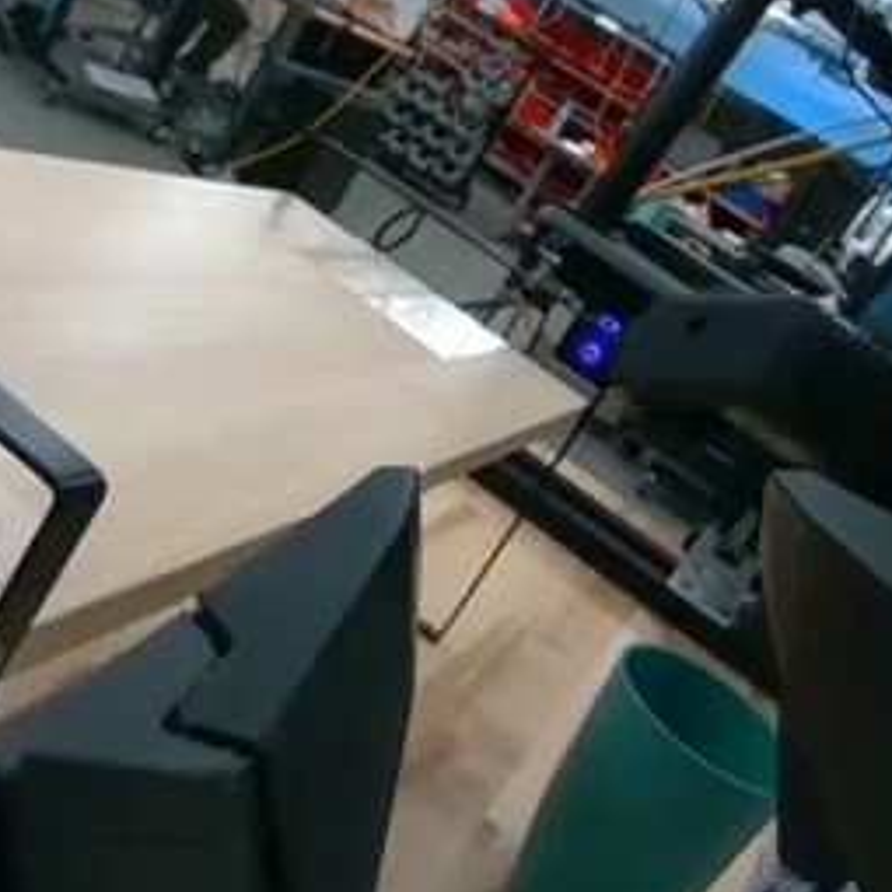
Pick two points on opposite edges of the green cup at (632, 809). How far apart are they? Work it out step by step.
Actual size ≈ 7.0 cm
Opposite edges: (557, 767), (728, 863)
Apparent size = sqrt((728 - 557)^2 + (863 - 767)^2) = 196 px
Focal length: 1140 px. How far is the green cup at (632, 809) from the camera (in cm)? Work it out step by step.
Depth = focal length * actual size / apparent size = 1140 * 7.0 / 196 = 40.7 cm
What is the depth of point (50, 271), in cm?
35.8
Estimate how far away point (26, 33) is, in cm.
386.0
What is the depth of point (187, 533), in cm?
25.6
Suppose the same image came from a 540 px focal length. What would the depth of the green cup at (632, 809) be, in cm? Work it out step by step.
Depth = focal length * actual size / apparent size = 540 * 7.0 / 196 = 19.3 cm
